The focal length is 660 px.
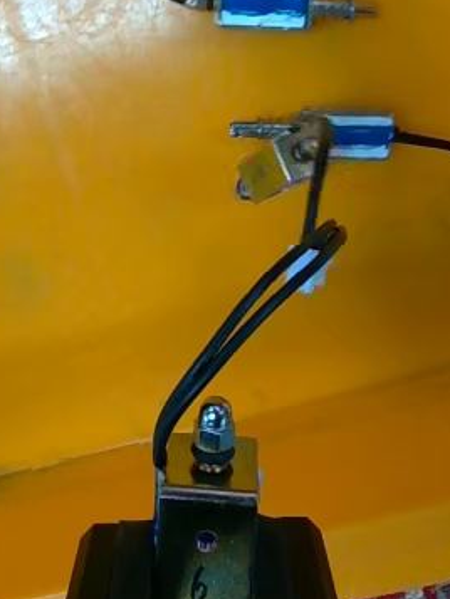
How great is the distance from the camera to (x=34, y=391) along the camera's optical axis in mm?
269

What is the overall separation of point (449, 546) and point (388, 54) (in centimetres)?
16.0

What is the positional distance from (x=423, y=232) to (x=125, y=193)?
0.362 feet

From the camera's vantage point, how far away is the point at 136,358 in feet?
0.86

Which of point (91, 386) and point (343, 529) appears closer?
point (343, 529)

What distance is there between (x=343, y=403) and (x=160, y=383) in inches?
2.86

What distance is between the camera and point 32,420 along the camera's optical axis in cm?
27.4

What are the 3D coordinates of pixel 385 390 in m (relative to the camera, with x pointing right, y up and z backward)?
(0.063, -0.035, -0.268)

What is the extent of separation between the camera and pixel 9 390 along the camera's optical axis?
268mm

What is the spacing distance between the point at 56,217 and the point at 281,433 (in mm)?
119

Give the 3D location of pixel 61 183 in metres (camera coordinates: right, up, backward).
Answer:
(-0.059, 0.042, -0.234)

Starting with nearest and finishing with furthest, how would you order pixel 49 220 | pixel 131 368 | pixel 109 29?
pixel 109 29 < pixel 49 220 < pixel 131 368

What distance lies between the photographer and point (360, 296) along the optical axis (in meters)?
0.25

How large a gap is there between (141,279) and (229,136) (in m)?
0.06

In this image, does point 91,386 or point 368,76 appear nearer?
point 368,76

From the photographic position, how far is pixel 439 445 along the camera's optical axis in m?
0.23

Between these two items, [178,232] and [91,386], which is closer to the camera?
[178,232]

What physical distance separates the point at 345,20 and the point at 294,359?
0.13m

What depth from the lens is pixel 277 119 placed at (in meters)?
0.23

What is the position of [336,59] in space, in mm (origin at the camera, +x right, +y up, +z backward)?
(38, 81, -218)

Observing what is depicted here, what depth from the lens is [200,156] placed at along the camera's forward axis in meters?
0.23

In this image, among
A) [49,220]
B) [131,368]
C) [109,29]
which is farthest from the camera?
[131,368]

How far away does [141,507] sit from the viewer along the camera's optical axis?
0.25m
